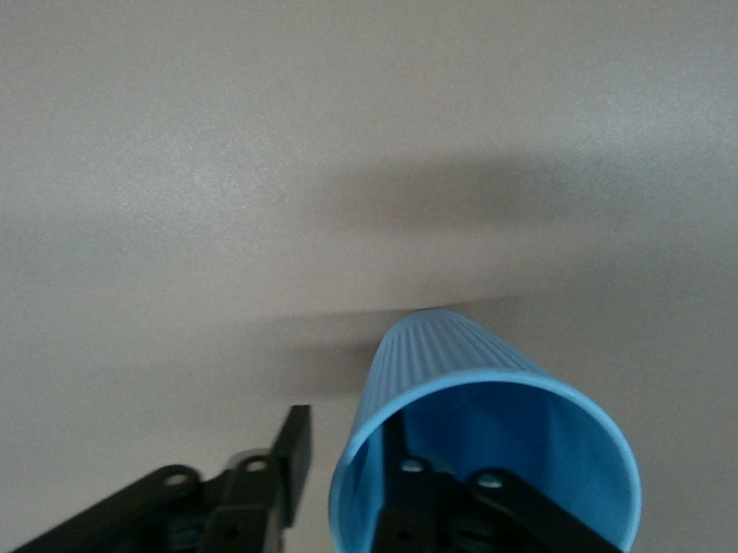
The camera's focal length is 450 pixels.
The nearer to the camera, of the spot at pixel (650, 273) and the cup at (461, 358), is the cup at (461, 358).
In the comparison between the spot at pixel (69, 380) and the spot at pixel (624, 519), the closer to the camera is the spot at pixel (624, 519).
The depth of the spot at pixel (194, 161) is 7.5 inches.
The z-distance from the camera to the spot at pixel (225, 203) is 7.7 inches.
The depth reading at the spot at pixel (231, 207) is 7.7 inches.
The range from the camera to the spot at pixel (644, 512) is 9.0 inches.
